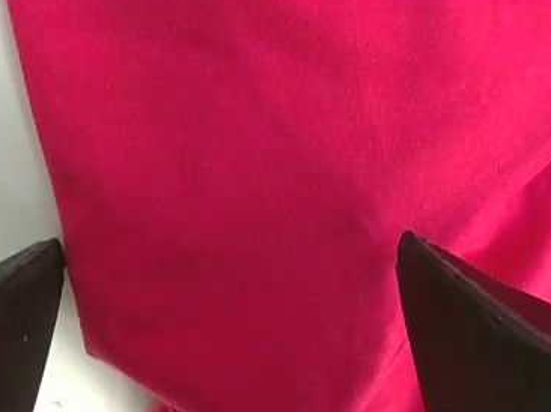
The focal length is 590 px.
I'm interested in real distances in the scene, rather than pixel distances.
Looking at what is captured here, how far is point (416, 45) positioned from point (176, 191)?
69 mm

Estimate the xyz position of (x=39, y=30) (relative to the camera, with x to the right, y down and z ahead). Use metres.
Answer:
(-0.053, -0.040, 0.128)

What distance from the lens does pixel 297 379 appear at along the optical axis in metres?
0.155

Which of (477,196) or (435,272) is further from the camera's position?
(477,196)

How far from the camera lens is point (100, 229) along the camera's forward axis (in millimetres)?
146

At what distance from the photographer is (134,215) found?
0.145 metres

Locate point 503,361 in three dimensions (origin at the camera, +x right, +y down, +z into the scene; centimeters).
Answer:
(3.4, 2.3, 9.3)

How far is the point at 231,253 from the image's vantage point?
0.499 feet

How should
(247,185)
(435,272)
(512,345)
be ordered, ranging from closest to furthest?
(512,345)
(435,272)
(247,185)

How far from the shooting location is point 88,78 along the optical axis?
5.27 inches

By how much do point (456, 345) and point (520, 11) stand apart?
0.087 m

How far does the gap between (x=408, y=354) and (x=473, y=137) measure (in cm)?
6.7

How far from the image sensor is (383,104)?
147mm

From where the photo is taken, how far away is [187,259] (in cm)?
15.1

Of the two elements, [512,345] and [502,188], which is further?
[502,188]

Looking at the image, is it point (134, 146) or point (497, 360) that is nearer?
point (497, 360)

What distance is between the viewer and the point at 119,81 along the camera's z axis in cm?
13.6

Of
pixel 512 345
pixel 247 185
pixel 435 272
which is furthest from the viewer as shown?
pixel 247 185

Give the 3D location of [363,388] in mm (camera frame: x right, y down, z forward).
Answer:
(23, 48, 159)

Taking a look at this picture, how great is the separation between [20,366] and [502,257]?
5.01 inches

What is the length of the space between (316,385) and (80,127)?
0.291ft

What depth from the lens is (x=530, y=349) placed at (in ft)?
0.278

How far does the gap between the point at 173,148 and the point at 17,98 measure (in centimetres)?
3.9
